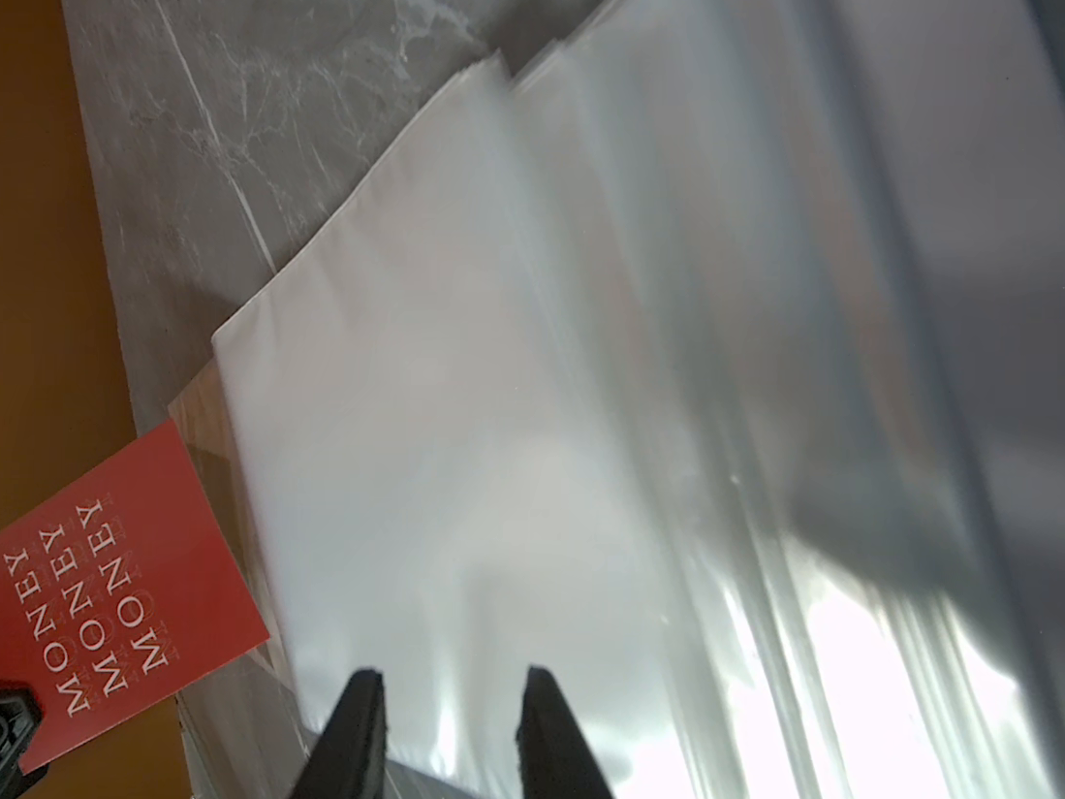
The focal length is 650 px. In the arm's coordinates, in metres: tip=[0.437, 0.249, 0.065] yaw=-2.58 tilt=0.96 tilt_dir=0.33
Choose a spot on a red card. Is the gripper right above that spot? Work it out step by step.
Red card: pixel (103, 602)
Where the gripper would land: (642, 593)
Error right in the image ≈ -0.216 m
Error up in the image ≈ -0.104 m
Image right, in the arm's axes = (cos(yaw), sin(yaw)) = (cos(-2.58), sin(-2.58)) = (-0.846, -0.533)
Image up, in the arm's axes = (-sin(yaw), cos(yaw)) = (0.533, -0.846)
Move = error right × image right + error up × image up = -0.216 × (-0.846, -0.533) + (-0.104) × (0.533, -0.846) = (0.127, 0.203) m
Goal = tip + move = (0.437, 0.249) + (0.127, 0.203) = (0.564, 0.452) m
Distance to move = √(0.127² + 0.203²) = 0.239 m
Lined up (within 0.02 m)? 0.239 ≥ 0.02, so no
